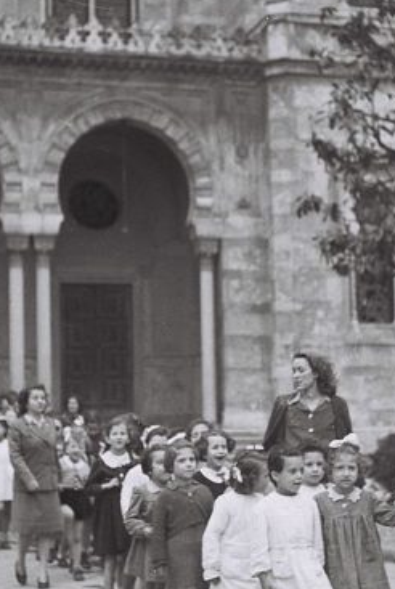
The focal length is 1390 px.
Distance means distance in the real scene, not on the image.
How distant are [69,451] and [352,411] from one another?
10.2 meters

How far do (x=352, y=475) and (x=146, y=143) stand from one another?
58.4 feet

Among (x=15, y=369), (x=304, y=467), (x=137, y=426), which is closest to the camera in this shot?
(x=304, y=467)

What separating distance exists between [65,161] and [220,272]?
3.80m

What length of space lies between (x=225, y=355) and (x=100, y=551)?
12604 mm

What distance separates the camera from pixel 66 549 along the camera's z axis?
13859 millimetres

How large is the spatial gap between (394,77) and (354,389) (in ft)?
28.6

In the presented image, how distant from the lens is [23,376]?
2291 cm

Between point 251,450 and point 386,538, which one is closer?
point 251,450

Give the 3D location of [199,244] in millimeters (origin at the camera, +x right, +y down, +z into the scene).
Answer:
(40, -840, 23492)

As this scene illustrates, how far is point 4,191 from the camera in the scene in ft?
74.3

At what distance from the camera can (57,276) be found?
82.7ft

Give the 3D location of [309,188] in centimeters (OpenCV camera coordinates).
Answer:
(187, -177, 2321)

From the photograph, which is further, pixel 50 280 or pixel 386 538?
pixel 50 280

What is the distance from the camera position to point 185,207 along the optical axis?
81.6ft

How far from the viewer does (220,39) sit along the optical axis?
23.4 m

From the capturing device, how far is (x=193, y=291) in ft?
84.1

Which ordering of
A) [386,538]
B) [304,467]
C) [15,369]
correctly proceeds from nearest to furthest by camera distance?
1. [304,467]
2. [386,538]
3. [15,369]

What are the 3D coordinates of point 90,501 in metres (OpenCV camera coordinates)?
(-0.97, 1.89, 12.84)

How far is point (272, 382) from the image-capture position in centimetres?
2312

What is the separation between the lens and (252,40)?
78.2ft

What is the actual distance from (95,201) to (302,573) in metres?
18.4

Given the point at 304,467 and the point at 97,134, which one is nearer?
the point at 304,467
